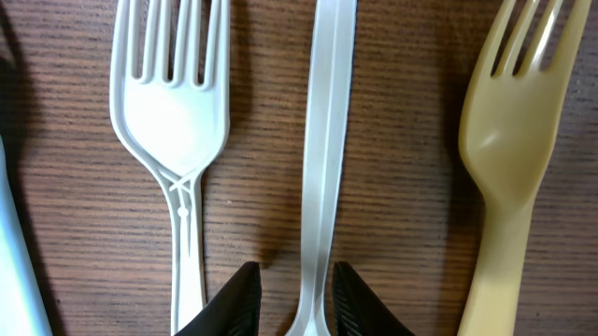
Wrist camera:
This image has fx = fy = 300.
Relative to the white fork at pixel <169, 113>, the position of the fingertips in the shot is lower.
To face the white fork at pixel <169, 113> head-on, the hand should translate 3.1 cm left and 5.2 cm up.
